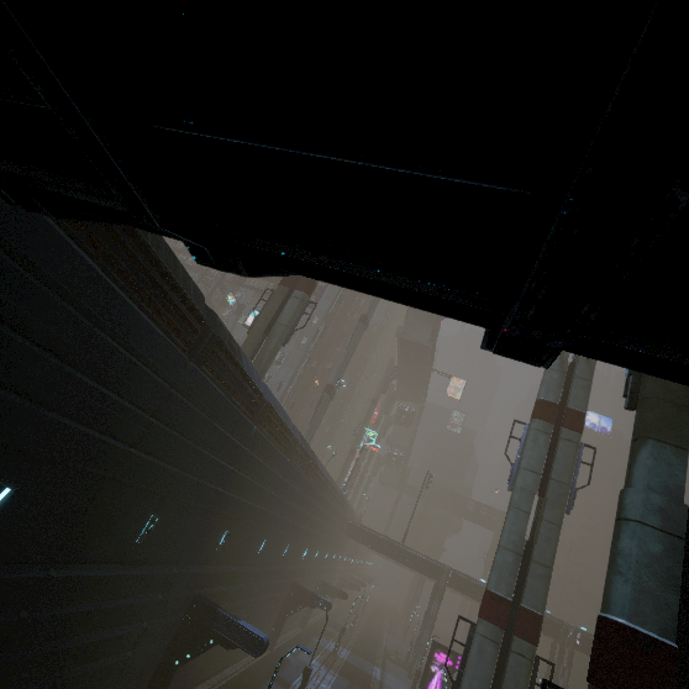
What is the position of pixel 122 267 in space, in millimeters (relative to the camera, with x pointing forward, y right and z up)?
(8978, -5070, 1737)

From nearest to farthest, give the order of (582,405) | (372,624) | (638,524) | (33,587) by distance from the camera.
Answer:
(638,524) < (33,587) < (582,405) < (372,624)

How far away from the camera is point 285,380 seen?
1706 inches

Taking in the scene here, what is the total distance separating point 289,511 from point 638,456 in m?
20.8

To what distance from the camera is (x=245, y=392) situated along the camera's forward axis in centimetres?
1617

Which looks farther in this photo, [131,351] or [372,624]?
[372,624]

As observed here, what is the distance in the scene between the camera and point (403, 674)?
41.5 m

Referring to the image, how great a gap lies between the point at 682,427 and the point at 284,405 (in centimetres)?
3892

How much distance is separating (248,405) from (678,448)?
1367 cm

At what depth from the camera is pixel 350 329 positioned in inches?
2363

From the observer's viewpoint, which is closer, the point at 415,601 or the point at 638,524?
the point at 638,524

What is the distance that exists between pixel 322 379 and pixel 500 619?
140 feet

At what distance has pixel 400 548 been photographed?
4674cm

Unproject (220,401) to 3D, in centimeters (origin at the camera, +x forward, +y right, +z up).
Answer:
(1339, -429, -200)

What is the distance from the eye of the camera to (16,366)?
6891 mm

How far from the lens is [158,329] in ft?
32.5

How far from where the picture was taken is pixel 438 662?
92.3 ft

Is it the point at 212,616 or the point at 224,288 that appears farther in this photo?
the point at 224,288

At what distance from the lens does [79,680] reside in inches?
425

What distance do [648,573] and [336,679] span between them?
3299cm

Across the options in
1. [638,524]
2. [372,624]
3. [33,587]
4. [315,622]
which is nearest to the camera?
[638,524]

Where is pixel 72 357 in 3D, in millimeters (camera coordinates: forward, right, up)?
(7858, -5532, -279)

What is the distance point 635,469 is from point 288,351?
1545 inches
